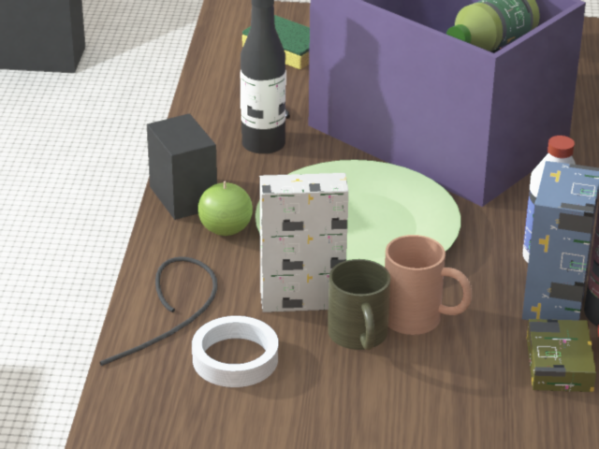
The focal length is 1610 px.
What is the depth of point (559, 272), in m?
1.843
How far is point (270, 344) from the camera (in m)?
1.815
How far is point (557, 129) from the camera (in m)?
2.164
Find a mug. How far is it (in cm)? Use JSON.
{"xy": [358, 304], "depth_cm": 180.8}
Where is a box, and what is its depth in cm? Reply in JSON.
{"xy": [561, 241], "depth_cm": 181.8}
